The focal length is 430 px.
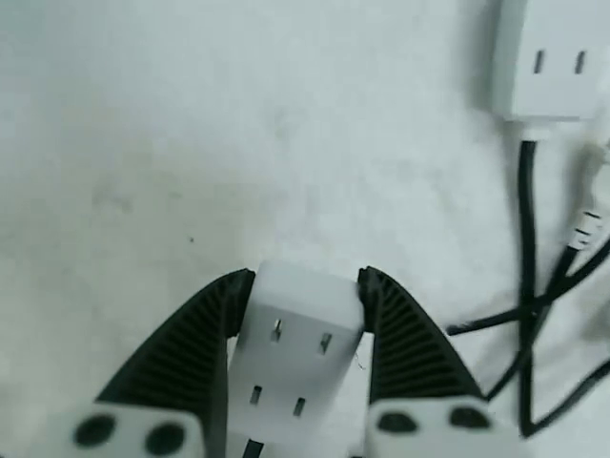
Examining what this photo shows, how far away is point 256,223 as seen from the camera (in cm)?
19.8

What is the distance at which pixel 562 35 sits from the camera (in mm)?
146

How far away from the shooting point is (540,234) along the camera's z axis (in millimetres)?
174

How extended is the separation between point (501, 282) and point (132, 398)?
6.13 inches

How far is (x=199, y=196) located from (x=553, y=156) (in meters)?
0.146

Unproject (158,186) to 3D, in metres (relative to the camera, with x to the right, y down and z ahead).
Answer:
(-0.065, -0.016, 0.199)

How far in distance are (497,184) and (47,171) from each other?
199 millimetres

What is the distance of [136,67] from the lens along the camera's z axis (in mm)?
180

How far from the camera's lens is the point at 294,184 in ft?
0.616

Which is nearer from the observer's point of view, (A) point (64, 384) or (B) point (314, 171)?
(B) point (314, 171)

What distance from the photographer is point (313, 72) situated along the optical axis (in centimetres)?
17.1

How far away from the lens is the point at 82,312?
0.754 feet

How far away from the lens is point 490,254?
18.0 centimetres

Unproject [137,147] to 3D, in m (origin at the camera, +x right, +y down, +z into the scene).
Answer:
(-0.072, -0.033, 0.192)

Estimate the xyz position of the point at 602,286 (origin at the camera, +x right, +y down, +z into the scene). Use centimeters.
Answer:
(12.5, 2.6, 17.8)

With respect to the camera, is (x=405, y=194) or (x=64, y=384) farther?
(x=64, y=384)

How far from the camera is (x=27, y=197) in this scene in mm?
214

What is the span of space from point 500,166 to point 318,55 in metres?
0.083

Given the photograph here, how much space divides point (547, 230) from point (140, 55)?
179mm

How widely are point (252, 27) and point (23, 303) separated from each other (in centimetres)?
18.8
